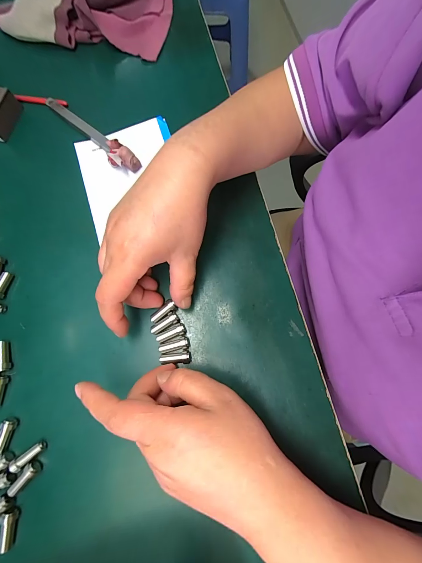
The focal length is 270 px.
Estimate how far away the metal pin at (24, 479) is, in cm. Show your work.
Endpoints: (40, 461), (6, 495)
Real size: about 3.8 cm
Apparent size = sqrt((40 - 6)^2 + (495 - 461)^2) = 48 px
Distance = focal length * real size / apparent size = 270 * 3.8 / 48 = 21.4 cm
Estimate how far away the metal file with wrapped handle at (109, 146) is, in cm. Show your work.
Endpoints: (55, 99), (135, 173)
Real size: about 12.1 cm
Apparent size = sqrt((135 - 55)^2 + (173 - 99)^2) = 109 px
Distance = focal length * real size / apparent size = 270 * 12.1 / 109 = 30.0 cm
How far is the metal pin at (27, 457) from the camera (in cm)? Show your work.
Endpoints: (9, 471), (45, 441)
Real size: about 3.9 cm
Apparent size = sqrt((45 - 9)^2 + (471 - 441)^2) = 47 px
Distance = focal length * real size / apparent size = 270 * 3.9 / 47 = 22.4 cm
